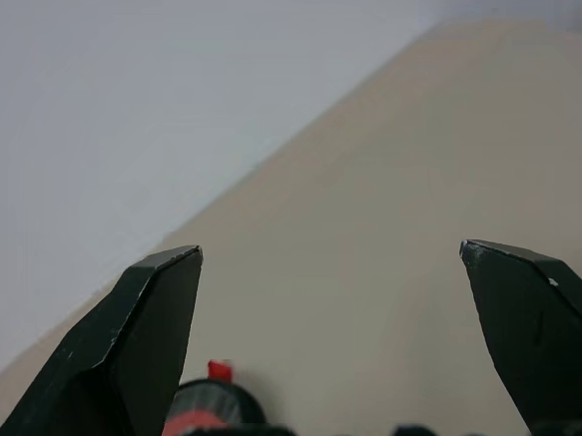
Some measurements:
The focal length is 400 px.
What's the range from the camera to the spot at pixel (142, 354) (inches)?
Its depth is about 2.6 in.
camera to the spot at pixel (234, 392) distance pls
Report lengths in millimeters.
239 mm or so.
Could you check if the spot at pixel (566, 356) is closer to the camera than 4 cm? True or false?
False
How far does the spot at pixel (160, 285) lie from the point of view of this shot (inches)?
Looks like 2.9 in.
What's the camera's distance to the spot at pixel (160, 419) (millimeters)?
The spot at pixel (160, 419) sits about 72 mm away.
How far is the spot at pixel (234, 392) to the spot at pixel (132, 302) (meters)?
Straight line: 0.196 m.
